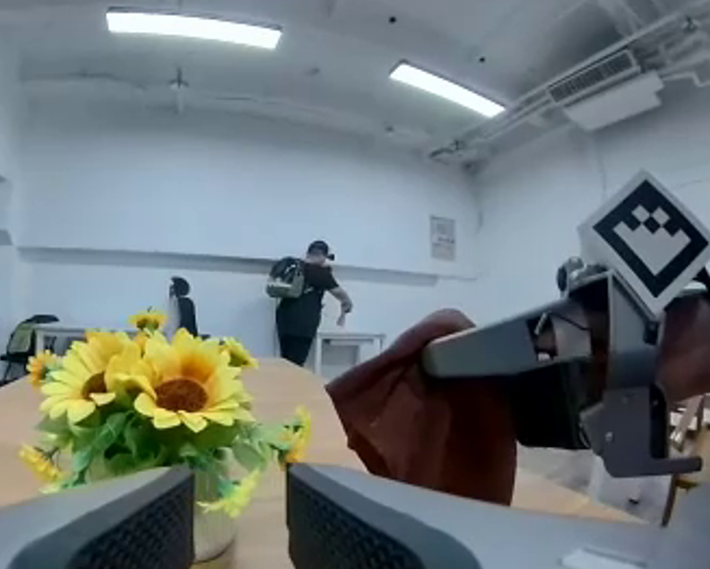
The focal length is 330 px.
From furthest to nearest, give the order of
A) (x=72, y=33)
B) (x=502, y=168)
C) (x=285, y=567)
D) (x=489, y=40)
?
(x=502, y=168), (x=489, y=40), (x=72, y=33), (x=285, y=567)

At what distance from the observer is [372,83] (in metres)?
3.362

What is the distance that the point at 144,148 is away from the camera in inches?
108.55

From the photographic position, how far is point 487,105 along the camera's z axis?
3000 millimetres

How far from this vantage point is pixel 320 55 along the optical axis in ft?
9.439

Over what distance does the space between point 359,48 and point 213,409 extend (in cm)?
348.5

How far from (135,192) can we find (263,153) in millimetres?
1454

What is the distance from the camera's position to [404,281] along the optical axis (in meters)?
4.310

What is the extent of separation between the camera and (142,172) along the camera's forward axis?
2742 millimetres

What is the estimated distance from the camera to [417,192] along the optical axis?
4.468 m

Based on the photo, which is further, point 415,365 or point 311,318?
point 311,318

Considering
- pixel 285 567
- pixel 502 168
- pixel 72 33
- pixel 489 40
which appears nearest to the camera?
pixel 285 567

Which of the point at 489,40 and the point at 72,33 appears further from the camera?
the point at 489,40

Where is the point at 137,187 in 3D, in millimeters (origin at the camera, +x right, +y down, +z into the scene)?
(-2095, -1031, 2720)

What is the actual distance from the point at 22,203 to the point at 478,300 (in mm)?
5767

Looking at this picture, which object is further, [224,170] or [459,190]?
[459,190]

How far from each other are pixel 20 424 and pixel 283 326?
2.682m

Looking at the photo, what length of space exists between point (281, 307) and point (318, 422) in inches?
98.30

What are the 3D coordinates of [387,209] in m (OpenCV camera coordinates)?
(0.419, -0.925, 4.191)

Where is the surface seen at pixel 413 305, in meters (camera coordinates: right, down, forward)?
(0.754, 0.260, 4.366)

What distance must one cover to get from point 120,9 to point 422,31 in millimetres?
2556

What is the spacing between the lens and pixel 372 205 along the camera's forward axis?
4077mm

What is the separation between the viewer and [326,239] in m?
3.743
